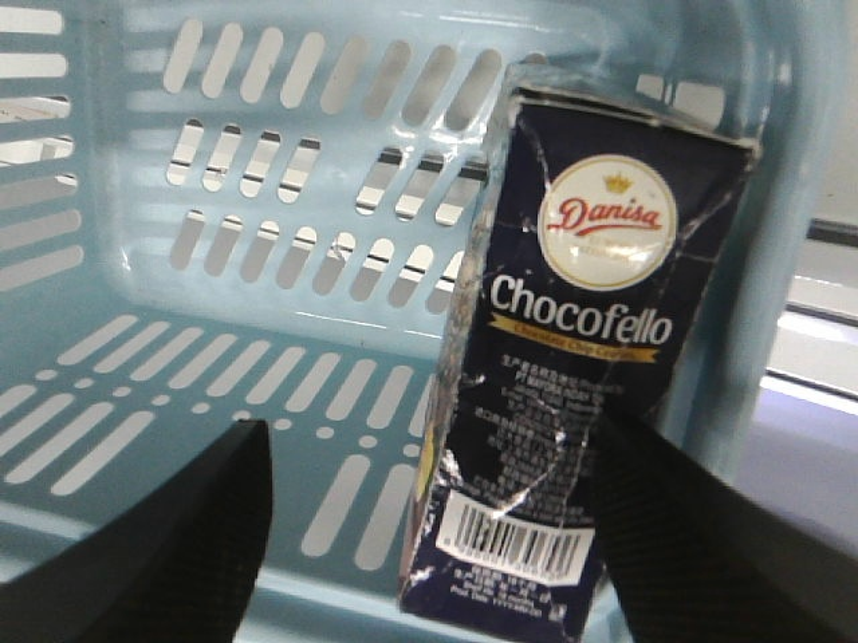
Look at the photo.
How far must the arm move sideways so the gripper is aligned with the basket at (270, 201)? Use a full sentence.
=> The off-center distance of the basket at (270, 201) from the gripper centerline is 68 mm left.
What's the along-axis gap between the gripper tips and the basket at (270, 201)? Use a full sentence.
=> Along the tool axis, the basket at (270, 201) sits beyond the tool tip by 186 mm.
